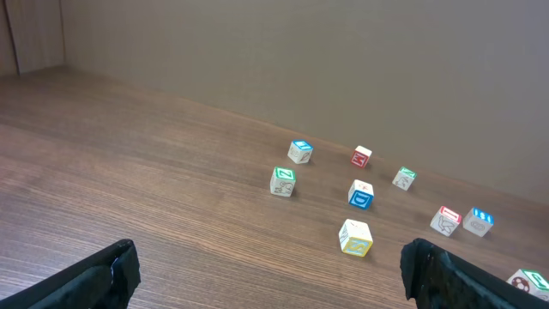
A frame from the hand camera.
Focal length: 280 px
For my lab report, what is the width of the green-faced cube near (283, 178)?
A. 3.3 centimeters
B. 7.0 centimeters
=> A
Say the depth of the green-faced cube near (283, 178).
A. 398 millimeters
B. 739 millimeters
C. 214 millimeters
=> A
